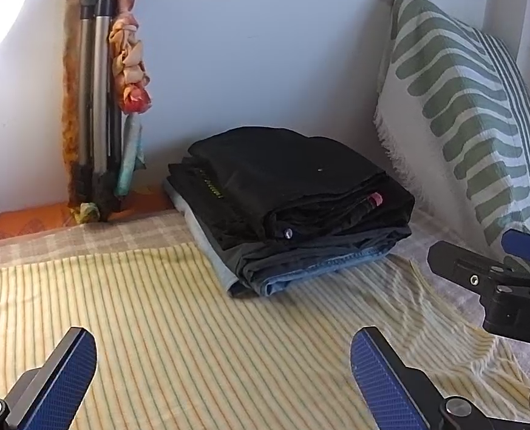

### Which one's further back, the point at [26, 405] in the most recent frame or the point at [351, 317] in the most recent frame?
The point at [351, 317] in the most recent frame.

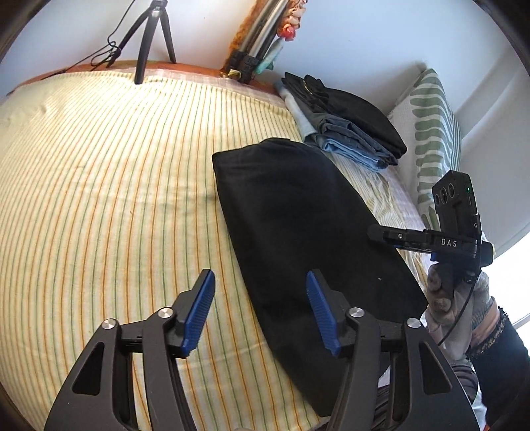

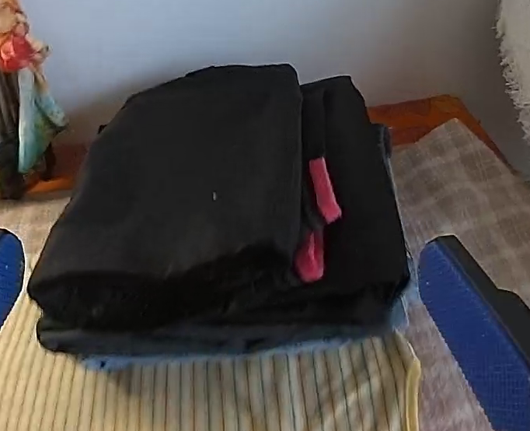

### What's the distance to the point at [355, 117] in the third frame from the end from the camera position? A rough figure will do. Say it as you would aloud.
Twenty-nine inches.

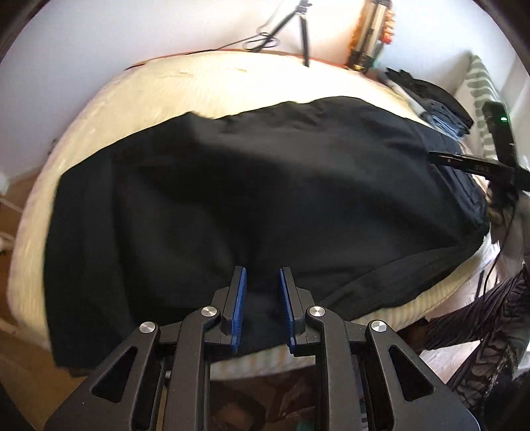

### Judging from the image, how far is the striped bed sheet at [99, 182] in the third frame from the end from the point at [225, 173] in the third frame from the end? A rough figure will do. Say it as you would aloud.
Five inches.

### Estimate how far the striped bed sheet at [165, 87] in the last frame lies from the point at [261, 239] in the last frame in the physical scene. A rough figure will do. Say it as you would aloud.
Eleven inches.

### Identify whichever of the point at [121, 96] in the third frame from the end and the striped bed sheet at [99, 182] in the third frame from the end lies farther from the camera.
The point at [121, 96] in the third frame from the end.

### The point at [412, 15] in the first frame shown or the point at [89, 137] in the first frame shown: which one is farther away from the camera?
The point at [412, 15] in the first frame shown.

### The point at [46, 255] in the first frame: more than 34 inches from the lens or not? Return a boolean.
False

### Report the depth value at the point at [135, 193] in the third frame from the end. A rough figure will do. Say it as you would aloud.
Six inches.

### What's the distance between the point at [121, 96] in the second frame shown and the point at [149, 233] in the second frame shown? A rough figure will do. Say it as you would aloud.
Nine inches.

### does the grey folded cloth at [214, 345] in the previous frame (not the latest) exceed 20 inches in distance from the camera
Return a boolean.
False

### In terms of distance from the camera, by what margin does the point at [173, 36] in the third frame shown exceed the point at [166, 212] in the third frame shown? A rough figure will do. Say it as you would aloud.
Six inches.

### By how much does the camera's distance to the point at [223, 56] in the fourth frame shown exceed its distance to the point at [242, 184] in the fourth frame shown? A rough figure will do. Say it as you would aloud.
Seven inches.

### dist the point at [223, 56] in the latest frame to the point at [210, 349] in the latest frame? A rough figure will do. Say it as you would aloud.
Eighteen inches.

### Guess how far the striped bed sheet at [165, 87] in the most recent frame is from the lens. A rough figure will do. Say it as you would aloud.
Nine inches.

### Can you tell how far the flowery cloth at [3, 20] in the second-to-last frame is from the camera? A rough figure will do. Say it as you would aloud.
Thirteen inches.

